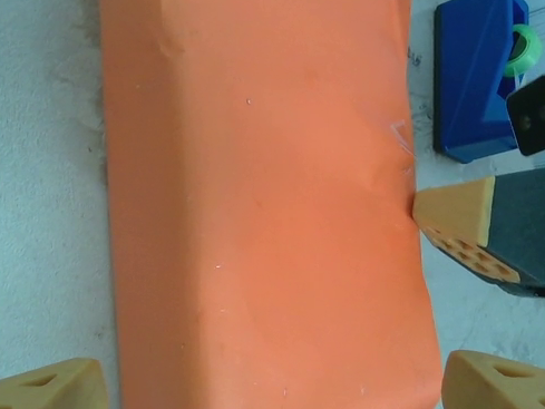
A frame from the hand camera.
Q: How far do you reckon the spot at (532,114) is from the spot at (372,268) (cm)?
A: 14.2 cm
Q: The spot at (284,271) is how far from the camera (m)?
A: 0.171 m
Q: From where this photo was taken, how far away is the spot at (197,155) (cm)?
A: 15.3 cm
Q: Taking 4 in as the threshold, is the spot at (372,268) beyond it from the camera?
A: Yep
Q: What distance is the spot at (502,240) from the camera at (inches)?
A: 8.2 in
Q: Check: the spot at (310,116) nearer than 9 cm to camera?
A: Nope
